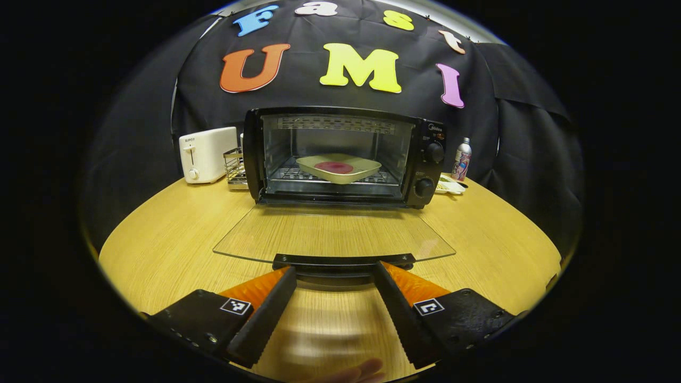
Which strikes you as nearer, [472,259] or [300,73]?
[472,259]

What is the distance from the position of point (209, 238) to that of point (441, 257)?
33.4 cm

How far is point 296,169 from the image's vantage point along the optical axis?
13.16 inches

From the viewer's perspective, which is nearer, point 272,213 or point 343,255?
point 343,255

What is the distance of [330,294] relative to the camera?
14.3 centimetres

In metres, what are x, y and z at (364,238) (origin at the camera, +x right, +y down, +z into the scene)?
(0.035, 0.070, 0.229)

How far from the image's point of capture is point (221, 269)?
5.71 inches

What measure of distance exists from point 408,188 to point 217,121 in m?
0.699

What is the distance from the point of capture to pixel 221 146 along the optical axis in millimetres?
366

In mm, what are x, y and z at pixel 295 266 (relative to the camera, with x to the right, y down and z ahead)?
(-41, 77, 143)

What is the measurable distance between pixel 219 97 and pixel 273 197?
0.595m

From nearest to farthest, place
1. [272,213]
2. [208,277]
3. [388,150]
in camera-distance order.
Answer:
[208,277]
[272,213]
[388,150]

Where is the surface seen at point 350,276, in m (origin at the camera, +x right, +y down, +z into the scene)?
(0.011, 0.088, 0.143)

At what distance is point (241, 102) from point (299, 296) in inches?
26.98

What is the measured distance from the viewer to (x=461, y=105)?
53.1 cm

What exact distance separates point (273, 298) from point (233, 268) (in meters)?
0.107

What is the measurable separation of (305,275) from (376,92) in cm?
67.2

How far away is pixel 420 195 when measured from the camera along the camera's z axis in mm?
278

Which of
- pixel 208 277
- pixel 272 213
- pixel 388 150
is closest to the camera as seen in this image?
pixel 208 277

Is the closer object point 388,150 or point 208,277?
point 208,277

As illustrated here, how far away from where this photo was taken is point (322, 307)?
0.126m

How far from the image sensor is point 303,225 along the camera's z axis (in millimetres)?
249

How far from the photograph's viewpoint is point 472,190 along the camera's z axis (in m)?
0.442
